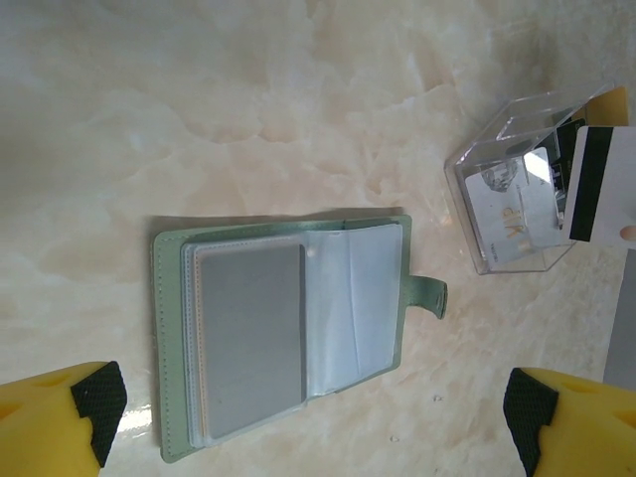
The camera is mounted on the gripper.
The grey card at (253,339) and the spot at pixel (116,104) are five inches apart.
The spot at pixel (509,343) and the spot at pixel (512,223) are six inches apart.
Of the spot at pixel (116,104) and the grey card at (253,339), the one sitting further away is the grey card at (253,339).
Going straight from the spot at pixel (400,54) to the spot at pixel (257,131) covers four inches.
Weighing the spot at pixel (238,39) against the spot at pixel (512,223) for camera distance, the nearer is the spot at pixel (238,39).
